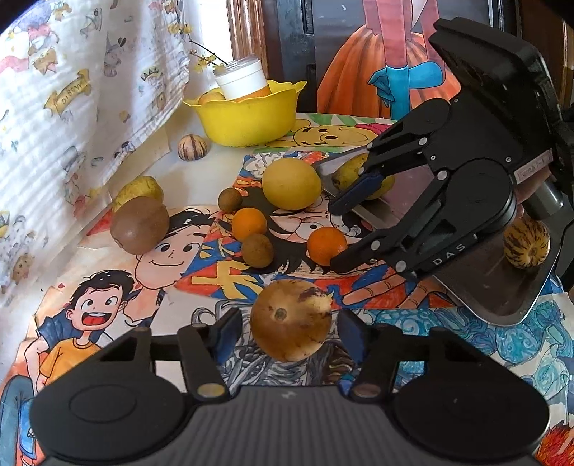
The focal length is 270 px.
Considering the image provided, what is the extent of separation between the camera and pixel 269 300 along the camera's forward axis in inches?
5.98

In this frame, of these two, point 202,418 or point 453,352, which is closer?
point 202,418

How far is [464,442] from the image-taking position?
0.113ft

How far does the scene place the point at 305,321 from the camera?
0.14 m

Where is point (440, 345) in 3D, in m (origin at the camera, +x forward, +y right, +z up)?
(0.078, 0.053, -0.034)

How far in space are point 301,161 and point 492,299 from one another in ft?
0.75

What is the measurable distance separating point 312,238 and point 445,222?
0.366 ft

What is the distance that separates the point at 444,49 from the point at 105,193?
35.8 centimetres

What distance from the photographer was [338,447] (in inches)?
1.61

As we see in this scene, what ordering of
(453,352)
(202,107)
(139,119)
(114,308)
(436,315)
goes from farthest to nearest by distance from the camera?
(202,107)
(139,119)
(114,308)
(436,315)
(453,352)

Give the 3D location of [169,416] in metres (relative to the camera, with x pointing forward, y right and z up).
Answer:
(0.047, -0.027, -0.038)

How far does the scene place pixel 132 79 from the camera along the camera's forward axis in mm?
260

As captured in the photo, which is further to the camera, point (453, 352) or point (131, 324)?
point (131, 324)

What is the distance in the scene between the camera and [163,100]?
1.076 feet

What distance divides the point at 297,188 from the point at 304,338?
6.42 inches

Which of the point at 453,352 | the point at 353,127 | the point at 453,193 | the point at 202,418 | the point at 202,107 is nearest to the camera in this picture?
the point at 202,418

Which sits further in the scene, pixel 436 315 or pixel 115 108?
pixel 115 108

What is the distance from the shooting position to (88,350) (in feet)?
0.52

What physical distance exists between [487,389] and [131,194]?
324 millimetres

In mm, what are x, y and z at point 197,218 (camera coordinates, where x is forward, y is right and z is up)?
(292, -105, 34)

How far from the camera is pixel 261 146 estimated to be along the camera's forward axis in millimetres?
448

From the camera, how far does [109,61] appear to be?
0.21m

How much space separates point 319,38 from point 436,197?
29.06 inches
